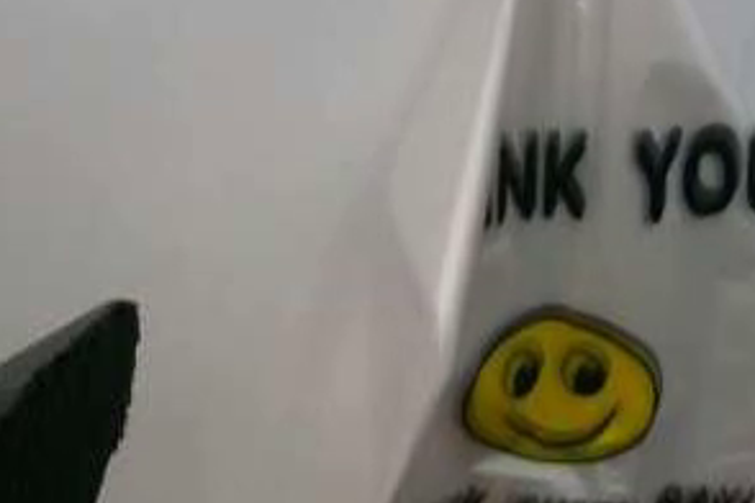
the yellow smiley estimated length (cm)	9.2
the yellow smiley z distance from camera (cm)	43.8
